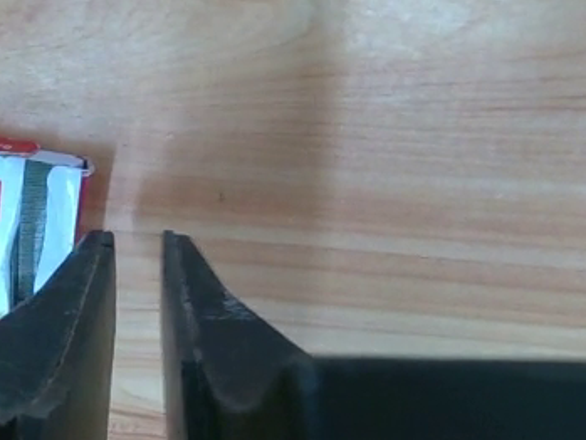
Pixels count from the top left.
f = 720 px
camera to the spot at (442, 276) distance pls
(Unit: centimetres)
around 16.6cm
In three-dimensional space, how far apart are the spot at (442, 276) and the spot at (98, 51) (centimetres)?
around 8.8cm
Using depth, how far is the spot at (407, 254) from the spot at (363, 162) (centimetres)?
around 2.3cm
